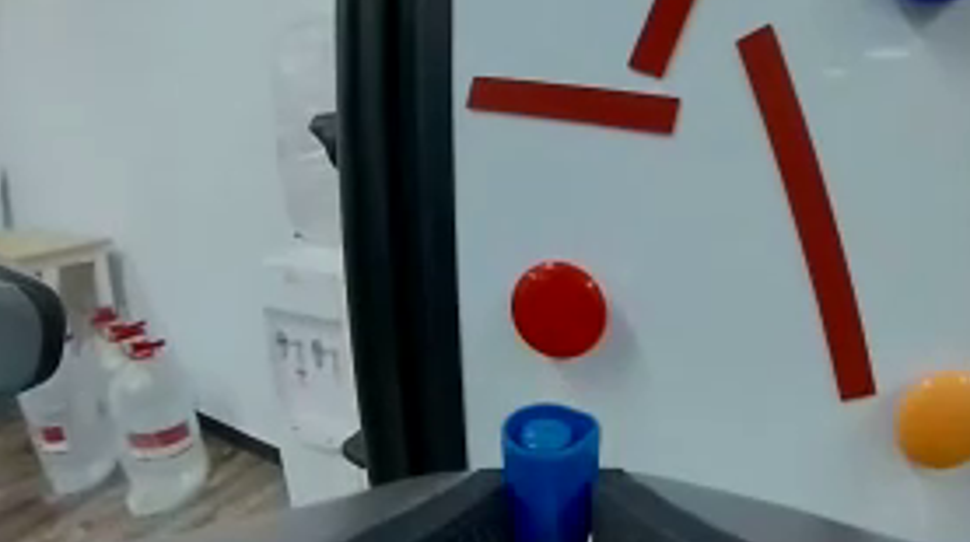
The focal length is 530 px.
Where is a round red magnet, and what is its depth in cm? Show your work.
Position in the image: (558, 312)
Edge pixels: (513, 309), (607, 309)
Size in pixels = 607 - 513 = 94 px
Actual size: about 2.9 cm
Distance = focal length * actual size / size in pixels = 530 * 2.9 / 94 = 16.4 cm
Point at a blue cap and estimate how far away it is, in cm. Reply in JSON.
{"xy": [548, 505], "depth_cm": 10.0}
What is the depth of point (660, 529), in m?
0.080
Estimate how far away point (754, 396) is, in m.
0.142
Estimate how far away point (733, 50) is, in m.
0.133
